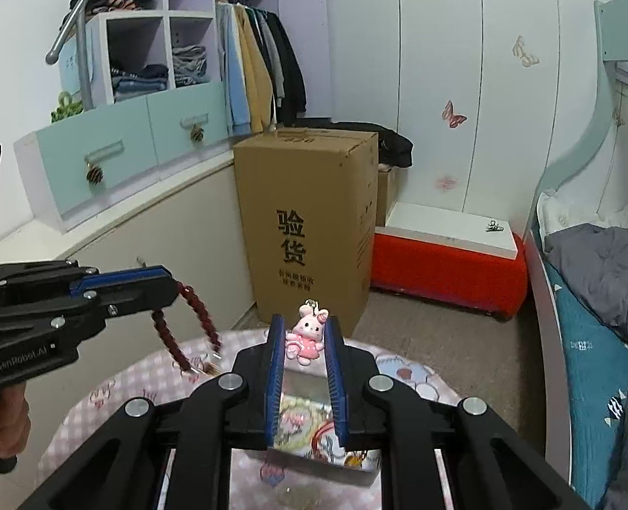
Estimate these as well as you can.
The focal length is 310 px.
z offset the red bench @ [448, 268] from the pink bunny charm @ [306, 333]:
111.1 centimetres
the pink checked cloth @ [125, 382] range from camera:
34.7 centimetres
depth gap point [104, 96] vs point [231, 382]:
52.8 centimetres
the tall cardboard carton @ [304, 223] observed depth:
102.1 centimetres
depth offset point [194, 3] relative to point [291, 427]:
50.0 centimetres
